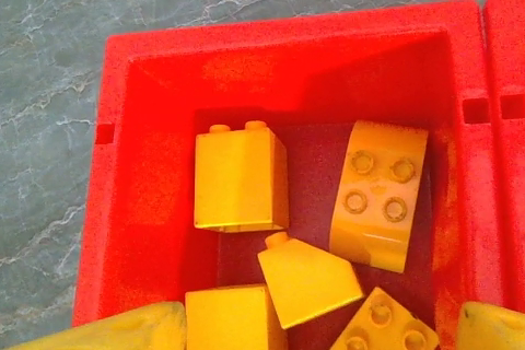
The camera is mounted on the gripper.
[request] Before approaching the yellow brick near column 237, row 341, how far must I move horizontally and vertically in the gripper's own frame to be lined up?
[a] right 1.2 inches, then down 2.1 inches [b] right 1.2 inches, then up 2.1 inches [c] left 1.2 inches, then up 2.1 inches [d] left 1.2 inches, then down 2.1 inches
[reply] [d]
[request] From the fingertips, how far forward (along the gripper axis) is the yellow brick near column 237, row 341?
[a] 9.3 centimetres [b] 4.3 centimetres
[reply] [b]
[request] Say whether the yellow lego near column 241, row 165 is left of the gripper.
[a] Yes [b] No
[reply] [a]
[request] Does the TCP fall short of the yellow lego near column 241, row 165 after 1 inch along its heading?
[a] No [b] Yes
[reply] [b]
